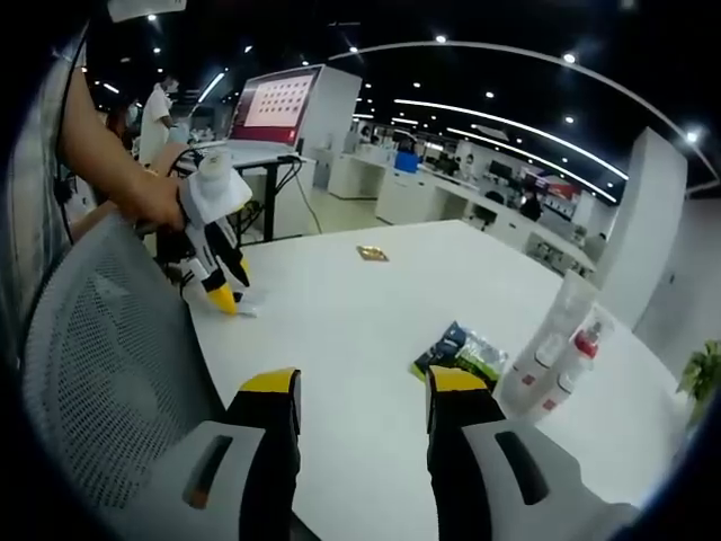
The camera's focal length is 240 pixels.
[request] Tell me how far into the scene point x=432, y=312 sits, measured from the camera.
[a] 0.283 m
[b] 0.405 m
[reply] b
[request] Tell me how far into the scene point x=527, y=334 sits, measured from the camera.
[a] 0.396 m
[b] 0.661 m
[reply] a
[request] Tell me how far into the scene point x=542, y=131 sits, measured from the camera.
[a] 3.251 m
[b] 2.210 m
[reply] a
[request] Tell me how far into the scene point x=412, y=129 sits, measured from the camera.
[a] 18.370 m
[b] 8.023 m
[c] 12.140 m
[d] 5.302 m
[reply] d
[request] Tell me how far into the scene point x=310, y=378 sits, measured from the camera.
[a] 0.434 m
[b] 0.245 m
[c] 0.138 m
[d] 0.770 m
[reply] b
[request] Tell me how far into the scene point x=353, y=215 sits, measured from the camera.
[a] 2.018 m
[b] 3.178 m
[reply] b
